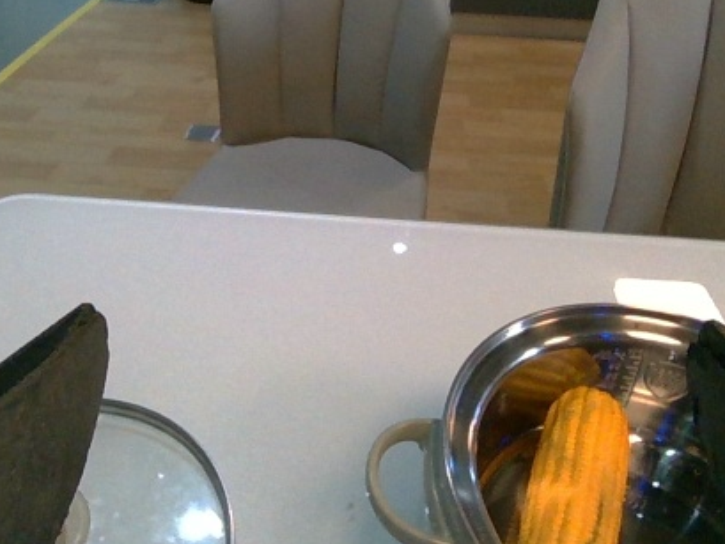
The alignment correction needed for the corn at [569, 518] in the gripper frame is 11.6 cm to the right and 26.1 cm down.
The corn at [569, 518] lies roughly 32.4 cm from the fingertips.
